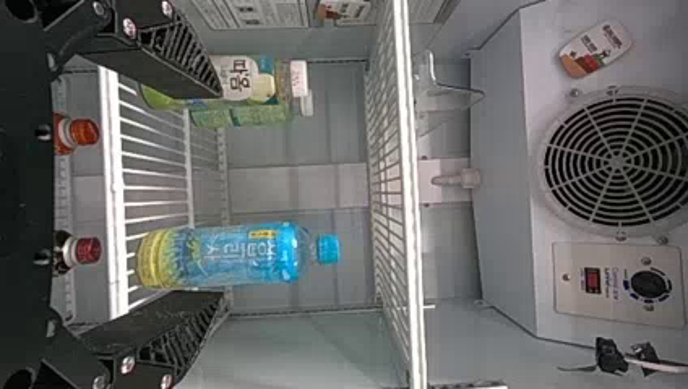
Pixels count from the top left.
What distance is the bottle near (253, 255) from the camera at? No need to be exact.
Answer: 36 cm
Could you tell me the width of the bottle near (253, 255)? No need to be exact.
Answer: 6 cm
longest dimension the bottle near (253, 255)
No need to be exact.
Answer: 21 cm
